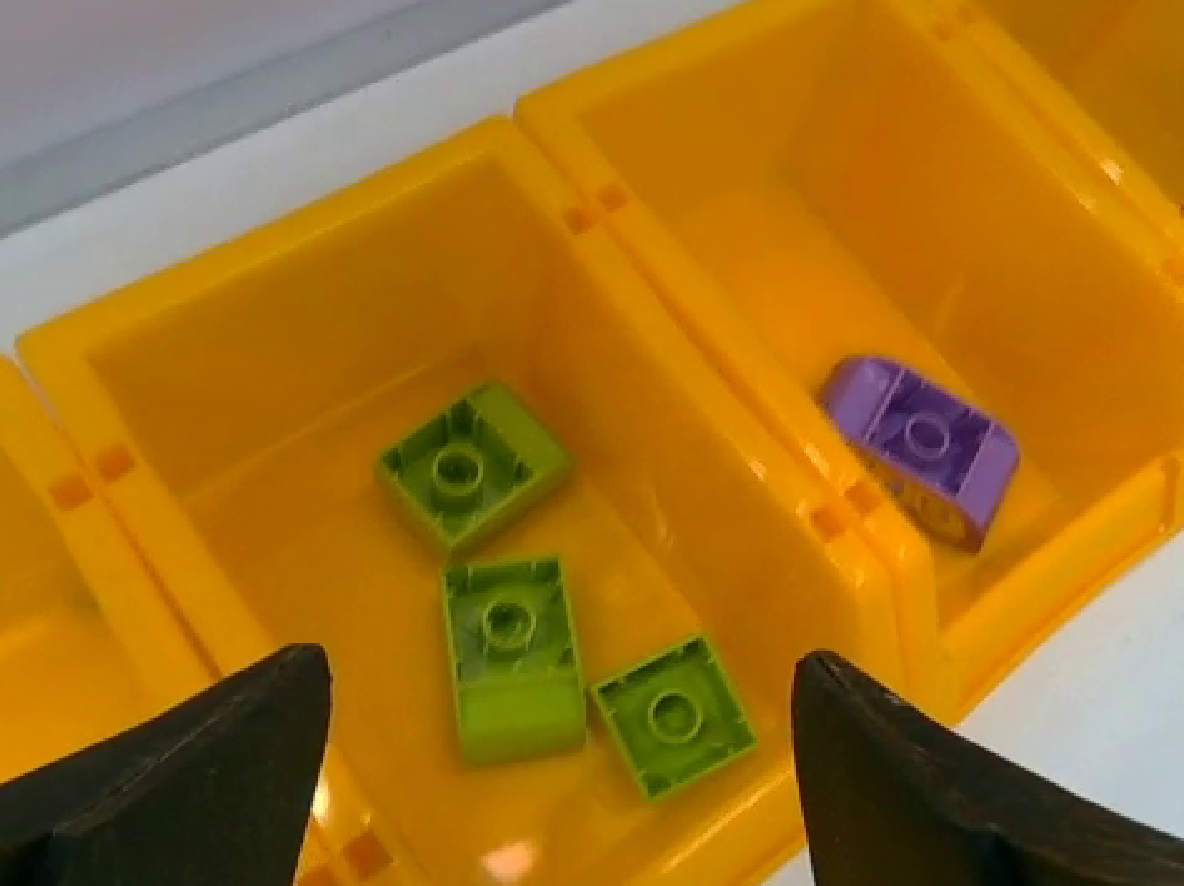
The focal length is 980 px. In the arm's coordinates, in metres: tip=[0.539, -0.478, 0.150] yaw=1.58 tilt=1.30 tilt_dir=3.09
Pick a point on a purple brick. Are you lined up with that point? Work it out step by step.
Purple brick: pixel (944, 461)
Where the gripper would land, going straight down: (486, 791)
Gap right in the picture ≈ 0.122 m
Gap up in the picture ≈ 0.091 m
Picture right, in the arm's axes = (cos(yaw), sin(yaw)) = (cos(1.58), sin(1.58)) = (-0.009, 1.000)
Picture up, in the arm's axes = (-sin(yaw), cos(yaw)) = (-1.000, -0.009)
Move = gap right × picture right + gap up × picture up = 0.122 × (-0.009, 1.000) + 0.091 × (-1.000, -0.009) = (-0.092, 0.121) m
Target = tip + move = (0.539, -0.478) + (-0.092, 0.121) = (0.447, -0.357) m
Distance to move = √((-0.092)² + 0.121²) = 0.152 m
Lined up (within 0.02 m)? 0.152 ≥ 0.02, so no
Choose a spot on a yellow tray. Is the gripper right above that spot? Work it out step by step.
Yellow tray: pixel (812, 166)
Where the gripper would land, going straight down: (486, 791)
Gap right in the picture ≈ 0.092 m
Gap up in the picture ≈ 0.194 m
Picture right, in the arm's axes = (cos(yaw), sin(yaw)) = (cos(1.58), sin(1.58)) = (-0.009, 1.000)
Picture up, in the arm's axes = (-sin(yaw), cos(yaw)) = (-1.000, -0.009)
Move = gap right × picture right + gap up × picture up = 0.092 × (-0.009, 1.000) + 0.194 × (-1.000, -0.009) = (-0.195, 0.090) m
Target = tip + move = (0.539, -0.478) + (-0.195, 0.090) = (0.344, -0.388) m
Distance to move = √((-0.195)² + 0.090²) = 0.215 m
Lined up (within 0.02 m)? 0.215 ≥ 0.02, so no
